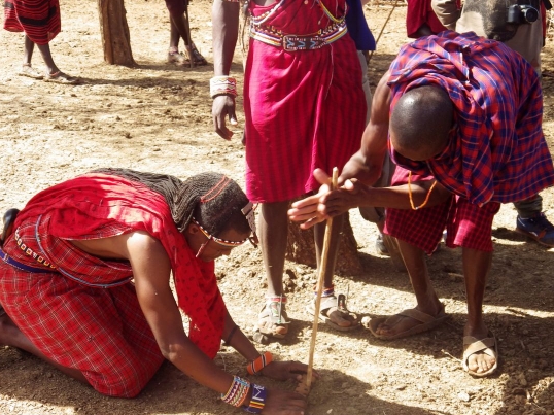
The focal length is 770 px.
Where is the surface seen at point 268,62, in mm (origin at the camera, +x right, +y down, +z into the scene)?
(-36, -600, 3175)

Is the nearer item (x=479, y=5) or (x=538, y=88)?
(x=538, y=88)

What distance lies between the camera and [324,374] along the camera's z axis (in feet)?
10.3

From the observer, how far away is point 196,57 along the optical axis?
7.73 m

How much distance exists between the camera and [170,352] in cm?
265

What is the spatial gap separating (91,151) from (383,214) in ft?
8.06

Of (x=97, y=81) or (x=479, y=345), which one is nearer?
(x=479, y=345)

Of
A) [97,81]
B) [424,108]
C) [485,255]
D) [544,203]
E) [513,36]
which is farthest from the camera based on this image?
[97,81]

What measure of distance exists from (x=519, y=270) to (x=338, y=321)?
43.8 inches

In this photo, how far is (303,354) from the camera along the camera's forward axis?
10.8 feet

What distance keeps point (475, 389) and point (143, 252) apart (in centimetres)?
141

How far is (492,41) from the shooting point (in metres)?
2.94

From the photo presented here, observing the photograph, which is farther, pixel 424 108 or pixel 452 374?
pixel 452 374

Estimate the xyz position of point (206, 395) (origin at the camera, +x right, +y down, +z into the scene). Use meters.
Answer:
(-0.28, 0.74, 3.03)

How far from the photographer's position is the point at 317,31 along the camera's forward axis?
10.4 ft

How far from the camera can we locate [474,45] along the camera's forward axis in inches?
112

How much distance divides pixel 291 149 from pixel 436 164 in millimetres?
719

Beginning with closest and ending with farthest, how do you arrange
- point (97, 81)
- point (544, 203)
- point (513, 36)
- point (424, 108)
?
point (424, 108)
point (513, 36)
point (544, 203)
point (97, 81)

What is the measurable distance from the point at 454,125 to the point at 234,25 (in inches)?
43.9

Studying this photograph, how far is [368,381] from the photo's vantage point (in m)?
3.10

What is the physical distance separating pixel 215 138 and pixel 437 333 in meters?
2.82

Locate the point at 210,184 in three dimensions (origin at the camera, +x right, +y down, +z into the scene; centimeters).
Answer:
(-23, -8, 262)

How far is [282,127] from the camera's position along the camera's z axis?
3213 millimetres
